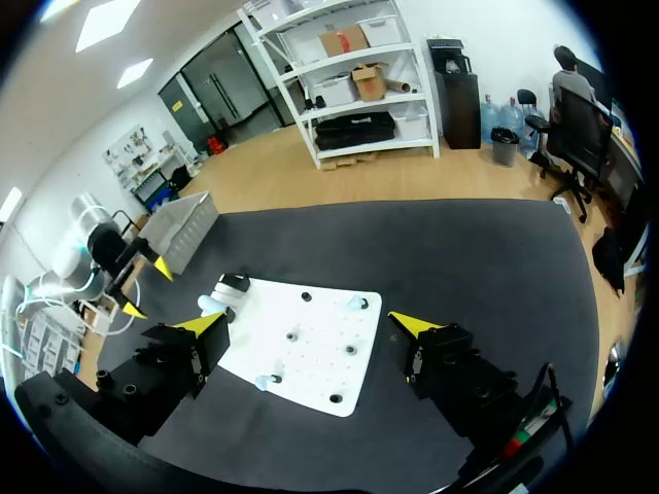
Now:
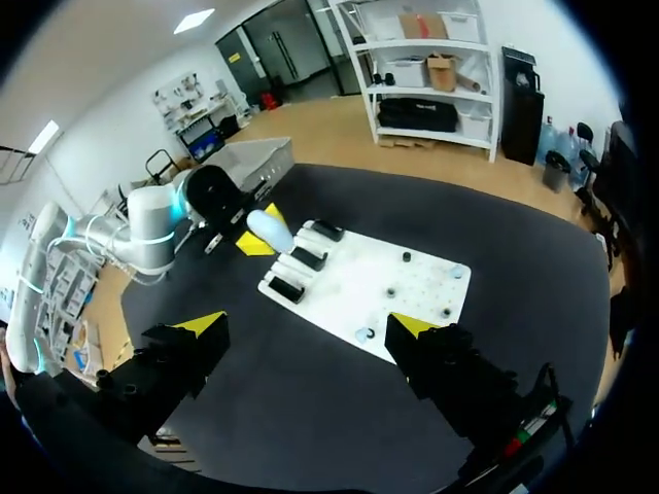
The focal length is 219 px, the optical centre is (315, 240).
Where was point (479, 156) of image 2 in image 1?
[423, 155]
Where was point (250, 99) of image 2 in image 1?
[198, 146]
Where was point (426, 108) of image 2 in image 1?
[362, 122]
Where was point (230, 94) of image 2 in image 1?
[177, 144]
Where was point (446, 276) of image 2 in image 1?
[351, 308]
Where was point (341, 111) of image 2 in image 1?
[282, 143]
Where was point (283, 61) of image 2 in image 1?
[223, 102]
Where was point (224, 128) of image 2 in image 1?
[176, 179]
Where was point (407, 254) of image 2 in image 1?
[305, 294]
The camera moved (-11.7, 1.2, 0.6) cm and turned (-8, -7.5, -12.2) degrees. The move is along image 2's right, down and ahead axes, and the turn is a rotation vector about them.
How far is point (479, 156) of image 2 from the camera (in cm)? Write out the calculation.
Same point in image 1: (423, 155)
Lens distortion: too large to triangulate
Estimated depth ≈ 139.5 cm
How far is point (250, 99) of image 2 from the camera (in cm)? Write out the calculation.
Same point in image 1: (198, 146)
Lens distortion: too large to triangulate
Estimated depth ≈ 409.1 cm
